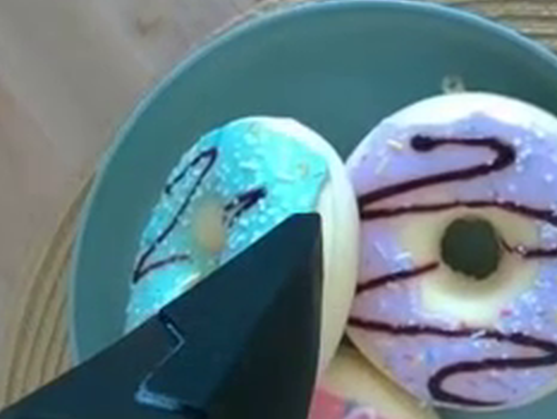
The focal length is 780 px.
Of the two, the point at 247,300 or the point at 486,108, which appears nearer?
the point at 247,300

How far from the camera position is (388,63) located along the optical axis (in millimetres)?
217

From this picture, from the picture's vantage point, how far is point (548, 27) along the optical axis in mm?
207

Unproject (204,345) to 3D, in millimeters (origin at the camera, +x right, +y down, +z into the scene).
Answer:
(-6, 12, 72)

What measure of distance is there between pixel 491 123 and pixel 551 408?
86mm

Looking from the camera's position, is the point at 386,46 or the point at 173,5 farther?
the point at 173,5

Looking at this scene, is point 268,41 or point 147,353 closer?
point 147,353

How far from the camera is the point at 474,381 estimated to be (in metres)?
0.199

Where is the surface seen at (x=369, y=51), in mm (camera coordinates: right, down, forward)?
(26, -45, 217)

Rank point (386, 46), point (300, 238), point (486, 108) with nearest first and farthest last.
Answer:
point (300, 238), point (486, 108), point (386, 46)

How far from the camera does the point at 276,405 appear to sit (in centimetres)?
8.2

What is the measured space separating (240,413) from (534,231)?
5.40 inches

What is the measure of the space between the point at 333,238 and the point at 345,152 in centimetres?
5.2

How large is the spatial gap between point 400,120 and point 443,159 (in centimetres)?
1.6

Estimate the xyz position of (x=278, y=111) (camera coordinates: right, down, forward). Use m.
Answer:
(0.001, -0.030, 0.235)

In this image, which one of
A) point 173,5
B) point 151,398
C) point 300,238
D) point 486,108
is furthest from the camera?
point 173,5

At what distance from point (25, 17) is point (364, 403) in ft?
0.565

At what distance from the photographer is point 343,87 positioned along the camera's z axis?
0.226m

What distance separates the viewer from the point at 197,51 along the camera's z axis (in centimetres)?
23.1

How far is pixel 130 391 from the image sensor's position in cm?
6.5

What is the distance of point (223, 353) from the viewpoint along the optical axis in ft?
0.229

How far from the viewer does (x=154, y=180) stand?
250mm

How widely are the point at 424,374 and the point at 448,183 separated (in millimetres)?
50
